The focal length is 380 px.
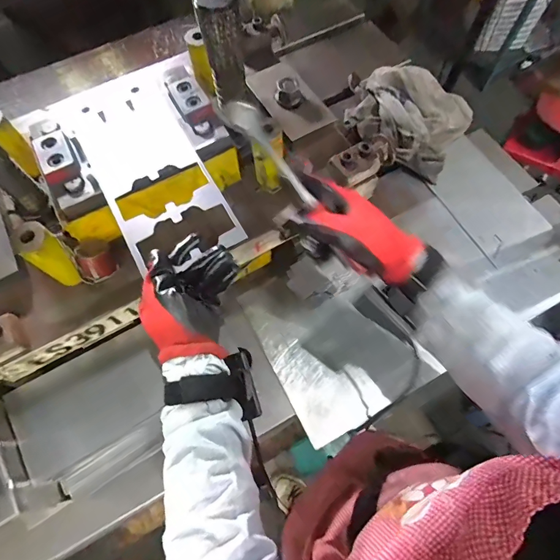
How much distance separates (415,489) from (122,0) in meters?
2.266

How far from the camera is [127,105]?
0.502 meters

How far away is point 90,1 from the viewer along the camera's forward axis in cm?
174.8

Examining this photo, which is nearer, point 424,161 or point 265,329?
point 265,329

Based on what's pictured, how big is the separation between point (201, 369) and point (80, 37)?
218.1 cm

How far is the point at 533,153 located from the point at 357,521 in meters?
1.057

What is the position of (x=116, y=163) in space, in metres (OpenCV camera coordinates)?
(-0.204, -0.145, 0.467)

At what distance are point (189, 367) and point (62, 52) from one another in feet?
7.427

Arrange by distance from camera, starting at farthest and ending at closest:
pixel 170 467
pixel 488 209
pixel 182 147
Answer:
pixel 488 209 > pixel 182 147 > pixel 170 467

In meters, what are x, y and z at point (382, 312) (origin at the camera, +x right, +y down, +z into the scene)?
(0.106, 0.033, 0.391)

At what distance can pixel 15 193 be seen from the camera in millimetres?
462

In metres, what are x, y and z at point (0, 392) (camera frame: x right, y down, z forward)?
(-0.372, 0.150, 0.502)

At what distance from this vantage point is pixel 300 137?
590mm

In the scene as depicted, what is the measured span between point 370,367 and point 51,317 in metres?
0.479

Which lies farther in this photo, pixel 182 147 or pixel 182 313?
pixel 182 147

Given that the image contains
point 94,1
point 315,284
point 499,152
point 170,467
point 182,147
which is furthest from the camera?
point 94,1

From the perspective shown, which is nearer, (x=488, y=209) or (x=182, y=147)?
(x=182, y=147)

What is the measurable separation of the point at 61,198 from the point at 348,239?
0.342m

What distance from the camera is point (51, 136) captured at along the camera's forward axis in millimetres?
468

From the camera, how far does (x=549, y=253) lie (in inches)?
25.49

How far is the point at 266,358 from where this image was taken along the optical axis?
58.3cm

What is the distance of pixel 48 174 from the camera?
447 millimetres

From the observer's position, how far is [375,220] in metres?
0.392
